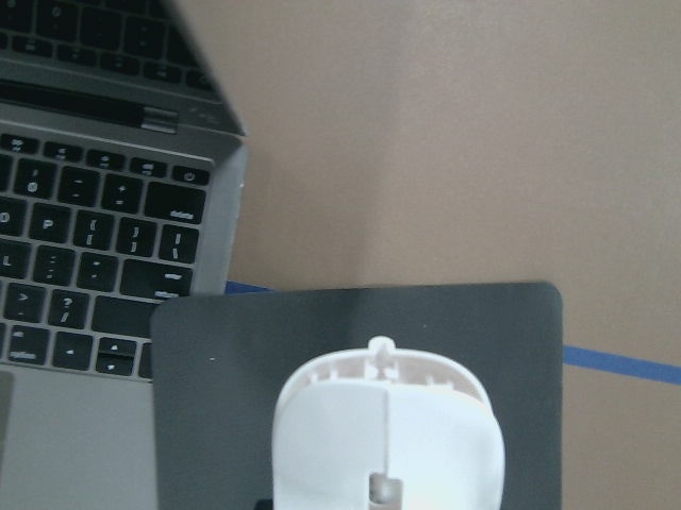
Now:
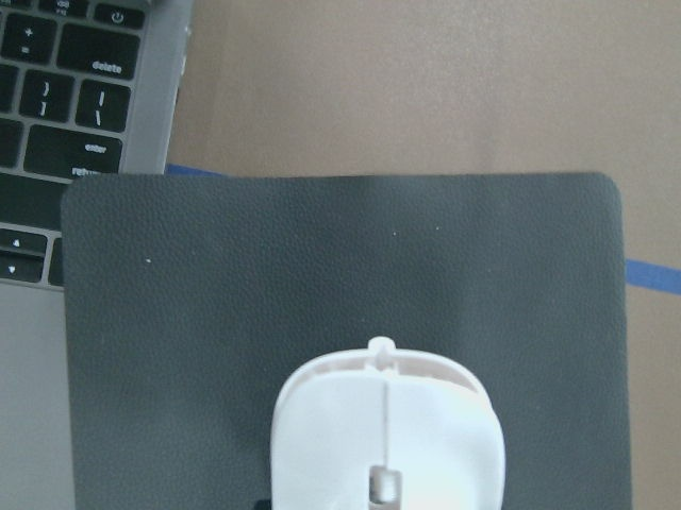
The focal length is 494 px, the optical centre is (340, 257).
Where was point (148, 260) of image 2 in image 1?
[212, 359]
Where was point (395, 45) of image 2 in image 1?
[395, 189]
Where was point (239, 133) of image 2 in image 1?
[279, 258]
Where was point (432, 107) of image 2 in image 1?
[422, 236]
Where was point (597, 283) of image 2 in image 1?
[541, 364]
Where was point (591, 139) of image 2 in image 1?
[539, 257]
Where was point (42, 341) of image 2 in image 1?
[136, 419]
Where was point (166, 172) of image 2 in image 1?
[225, 292]
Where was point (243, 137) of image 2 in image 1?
[282, 261]
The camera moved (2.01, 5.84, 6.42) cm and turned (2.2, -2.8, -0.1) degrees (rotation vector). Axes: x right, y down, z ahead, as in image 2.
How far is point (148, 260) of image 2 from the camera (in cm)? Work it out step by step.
Match in image 1: (212, 359)
Lens distortion: small
Without the rotation = (212, 359) rotated by (-2.2, 2.8, 0.1) degrees = (236, 377)
Parallax in y = 377 − 260 = 117 px
Pixels from centre = 377 − 257 = 120 px
Depth = (focal length × move down − pixels from centre × move ahead) ÷ parallax = (494 × 5.84 − 120 × 6.42) ÷ 117 = (2884.96 − 770.4) ÷ 117 = 2114.56 ÷ 117 = 18.1 cm
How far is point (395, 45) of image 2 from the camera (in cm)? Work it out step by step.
Match in image 1: (395, 189)
Lens distortion: small
Without the rotation = (395, 189) rotated by (-2.2, 2.8, 0.1) degrees = (419, 208)
Parallax in y = 208 − 45 = 163 px
Pixels from centre = 208 − 257 = -49 px
Depth = (focal length × move down − pixels from centre × move ahead) ÷ parallax = (494 × 5.84 − (-49) × 6.42) ÷ 163 = (2884.96 − (-314.58)) ÷ 163 = 3199.54 ÷ 163 = 19.6 cm
